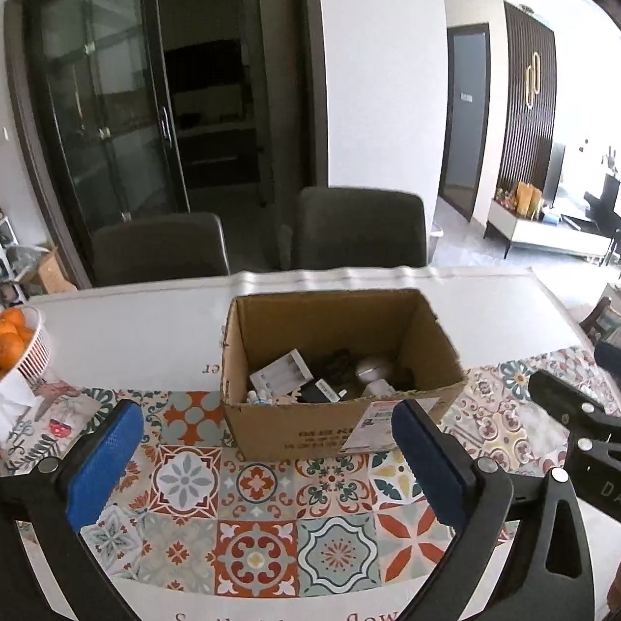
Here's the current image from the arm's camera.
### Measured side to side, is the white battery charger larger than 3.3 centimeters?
yes

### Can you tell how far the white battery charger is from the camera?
40.1 centimeters

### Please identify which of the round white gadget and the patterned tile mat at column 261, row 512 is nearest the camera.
the patterned tile mat

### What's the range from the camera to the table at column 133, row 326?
56.7 centimeters

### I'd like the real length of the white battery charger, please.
7.5 centimeters

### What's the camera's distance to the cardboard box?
40.6 centimeters

